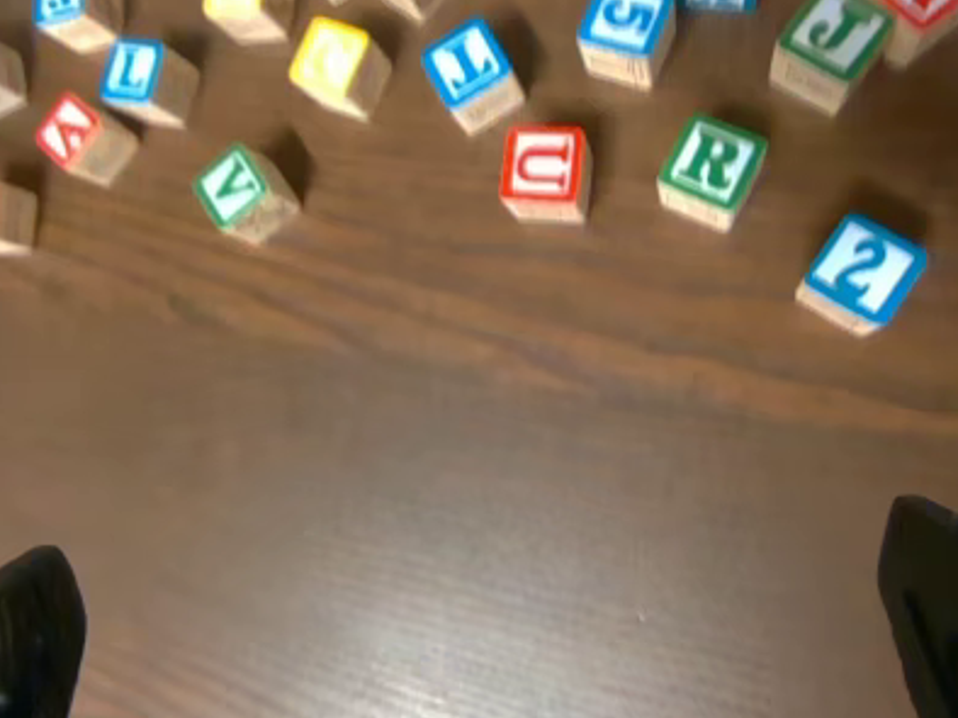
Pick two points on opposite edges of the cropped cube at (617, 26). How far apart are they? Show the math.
Actual size ≈ 3.5 cm
Edge pixels: (585, 18), (672, 41)
Size in the image = sqrt((672 - 585)^2 + (41 - 18)^2) = 90 px
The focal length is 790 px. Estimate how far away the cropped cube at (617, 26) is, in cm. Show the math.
Depth = focal length * actual size / size in the image = 790 * 3.5 / 90 = 30.7 cm
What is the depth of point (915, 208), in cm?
29.2
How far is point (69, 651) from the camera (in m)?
0.094
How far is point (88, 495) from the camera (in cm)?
38.0
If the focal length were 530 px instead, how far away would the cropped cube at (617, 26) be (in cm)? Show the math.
Depth = focal length * actual size / size in the image = 530 * 3.5 / 90 = 20.6 cm
